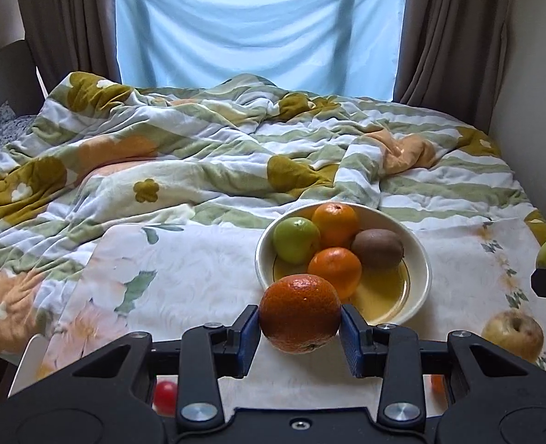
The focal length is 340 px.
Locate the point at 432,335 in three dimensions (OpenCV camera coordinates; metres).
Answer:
(0.167, 0.119, 0.320)

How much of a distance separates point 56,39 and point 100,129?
0.717 m

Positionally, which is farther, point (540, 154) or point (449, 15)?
point (449, 15)

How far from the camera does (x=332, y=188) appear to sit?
712 mm

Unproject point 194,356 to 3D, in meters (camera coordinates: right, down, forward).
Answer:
(-0.021, 0.035, 0.085)

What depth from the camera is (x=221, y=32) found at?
4.377 ft

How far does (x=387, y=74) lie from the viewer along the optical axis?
55.89 inches

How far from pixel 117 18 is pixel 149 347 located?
162.9cm

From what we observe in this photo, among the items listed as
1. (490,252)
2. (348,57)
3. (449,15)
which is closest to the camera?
(490,252)

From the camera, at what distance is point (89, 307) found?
349 mm

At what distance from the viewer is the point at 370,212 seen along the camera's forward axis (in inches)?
16.64

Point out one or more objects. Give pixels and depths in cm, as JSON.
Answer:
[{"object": "white bowl", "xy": [421, 277], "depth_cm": 34.9}, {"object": "green apple", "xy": [295, 239], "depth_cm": 36.9}, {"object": "yellow apple", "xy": [514, 334], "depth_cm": 25.3}, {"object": "kiwi", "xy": [377, 248], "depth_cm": 36.6}, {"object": "small red fruit", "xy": [165, 395], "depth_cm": 25.5}, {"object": "rumpled quilt", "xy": [163, 162], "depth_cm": 81.2}]

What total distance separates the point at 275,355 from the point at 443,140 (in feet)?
3.072

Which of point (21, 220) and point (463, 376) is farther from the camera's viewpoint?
point (21, 220)

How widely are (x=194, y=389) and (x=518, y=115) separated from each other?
1381mm

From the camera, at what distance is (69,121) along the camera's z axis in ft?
3.073

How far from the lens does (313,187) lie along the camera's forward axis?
74.1cm

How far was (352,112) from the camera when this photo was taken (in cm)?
112.1
